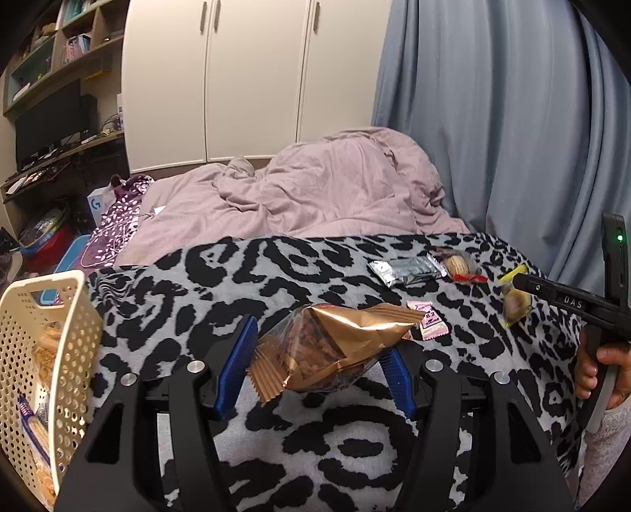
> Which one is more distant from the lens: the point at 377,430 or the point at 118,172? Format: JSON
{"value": "point at 118,172"}
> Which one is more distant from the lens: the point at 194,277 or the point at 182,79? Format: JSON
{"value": "point at 182,79"}
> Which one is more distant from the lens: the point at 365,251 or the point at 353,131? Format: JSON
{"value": "point at 353,131"}
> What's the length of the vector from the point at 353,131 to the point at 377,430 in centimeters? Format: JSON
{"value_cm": 118.8}
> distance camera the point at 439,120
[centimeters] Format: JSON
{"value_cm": 74.3}
